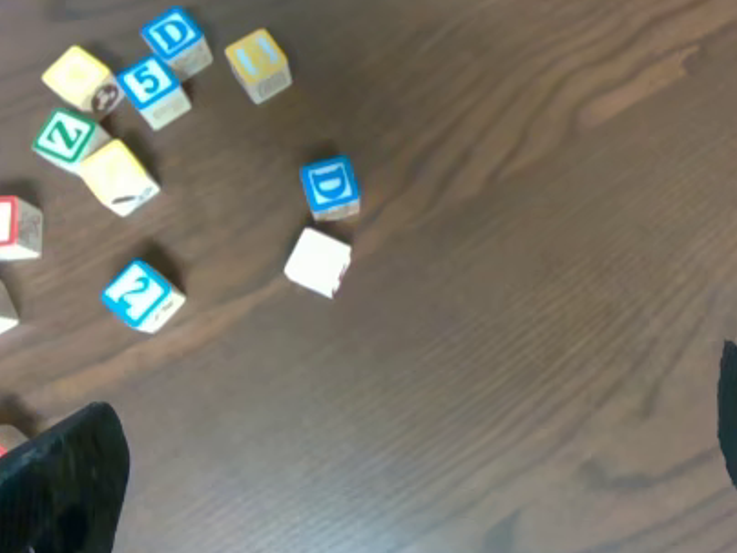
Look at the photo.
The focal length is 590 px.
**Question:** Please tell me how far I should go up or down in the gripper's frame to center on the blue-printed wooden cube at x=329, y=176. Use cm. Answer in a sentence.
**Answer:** The up/down offset of the blue-printed wooden cube at x=329, y=176 from the tool axis, in the tool frame, is 5.2 cm down.

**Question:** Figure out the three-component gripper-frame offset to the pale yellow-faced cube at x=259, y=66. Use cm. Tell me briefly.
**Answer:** Estimate: 10.2 cm left, 0.7 cm up and 32.7 cm forward.

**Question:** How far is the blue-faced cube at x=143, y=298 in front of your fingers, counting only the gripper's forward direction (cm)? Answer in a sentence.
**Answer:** That'd be 21.8 cm.

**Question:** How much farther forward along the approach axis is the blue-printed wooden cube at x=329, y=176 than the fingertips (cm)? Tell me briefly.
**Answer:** Around 28.0 cm forward.

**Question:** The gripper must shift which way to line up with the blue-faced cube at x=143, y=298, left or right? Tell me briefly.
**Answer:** Hmm, left.

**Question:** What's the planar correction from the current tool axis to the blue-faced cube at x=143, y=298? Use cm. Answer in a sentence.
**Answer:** The in-plane displacement from the gripper axis to the blue-faced cube at x=143, y=298 amounts to 15.4 cm left and 10.4 cm down.

